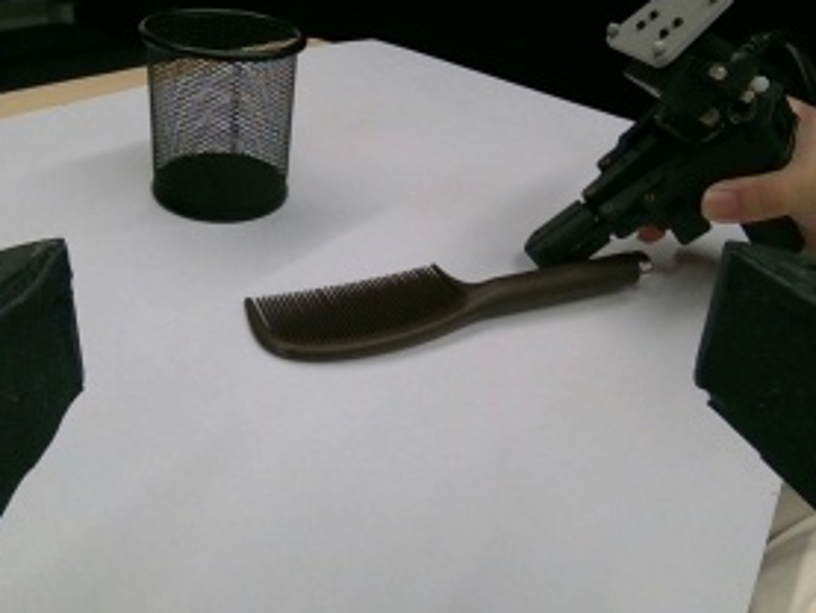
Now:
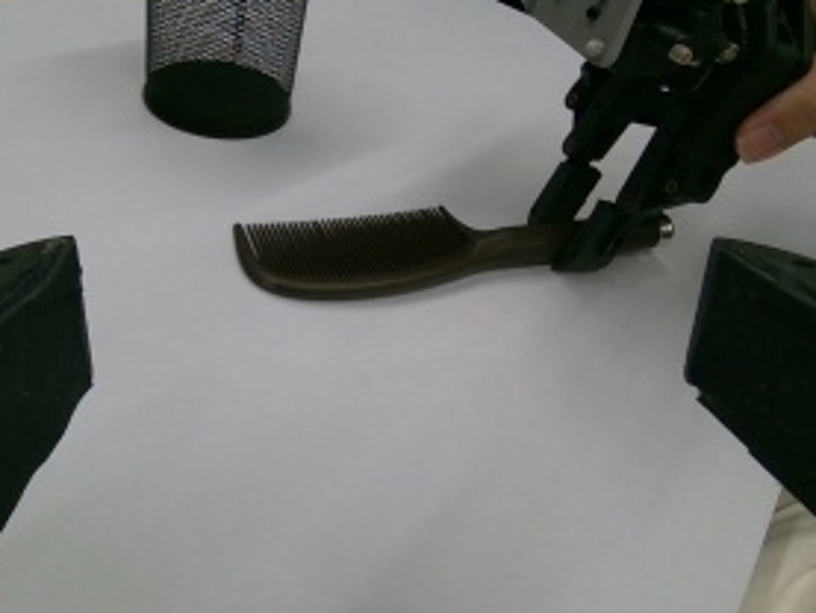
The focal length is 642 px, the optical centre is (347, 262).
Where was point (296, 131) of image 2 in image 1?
[294, 209]
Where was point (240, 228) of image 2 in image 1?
[250, 302]
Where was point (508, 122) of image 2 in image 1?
[491, 181]
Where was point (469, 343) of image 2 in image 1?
[472, 388]
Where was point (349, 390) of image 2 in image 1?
[362, 441]
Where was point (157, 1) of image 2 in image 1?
[159, 101]
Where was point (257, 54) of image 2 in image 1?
[253, 144]
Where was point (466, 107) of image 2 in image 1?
[451, 172]
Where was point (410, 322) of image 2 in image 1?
[415, 374]
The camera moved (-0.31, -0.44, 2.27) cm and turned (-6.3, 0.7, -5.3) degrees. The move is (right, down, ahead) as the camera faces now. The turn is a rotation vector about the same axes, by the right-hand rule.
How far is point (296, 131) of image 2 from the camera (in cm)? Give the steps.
In image 1: (294, 209)
Lens distortion: small
With the camera's turn undone = (294, 209) rotated by (6.3, -0.7, 5.3) degrees = (294, 132)
Parallax in x = 294 - 296 = -2 px, too small to triangulate
Depth by eye ~ 36.3 cm
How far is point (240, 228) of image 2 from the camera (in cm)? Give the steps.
In image 1: (250, 302)
Lens distortion: small
With the camera's turn undone = (250, 302) rotated by (6.3, -0.7, 5.3) degrees = (242, 222)
Parallax in y = 222 - 228 = -6 px, too small to triangulate
Depth by eye ~ 28.0 cm
